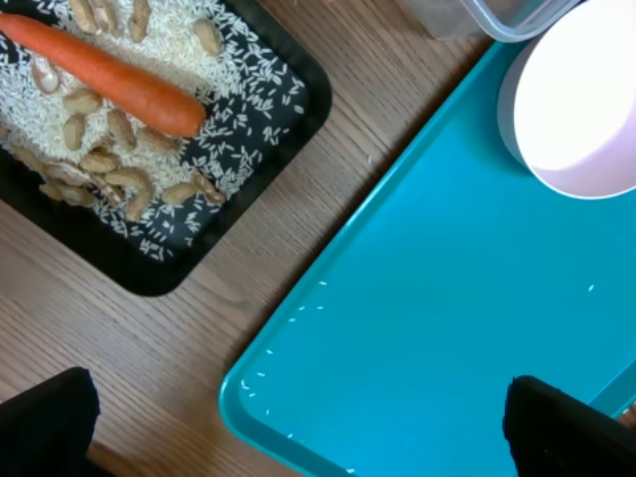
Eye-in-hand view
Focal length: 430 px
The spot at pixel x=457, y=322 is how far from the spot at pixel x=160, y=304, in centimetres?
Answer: 23.6
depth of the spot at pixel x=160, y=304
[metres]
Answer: 0.326
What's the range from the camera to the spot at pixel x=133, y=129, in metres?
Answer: 0.276
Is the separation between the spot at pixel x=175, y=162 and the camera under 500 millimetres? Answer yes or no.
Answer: yes
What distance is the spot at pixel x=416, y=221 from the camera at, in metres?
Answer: 0.324
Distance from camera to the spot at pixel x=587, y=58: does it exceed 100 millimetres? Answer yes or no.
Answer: yes
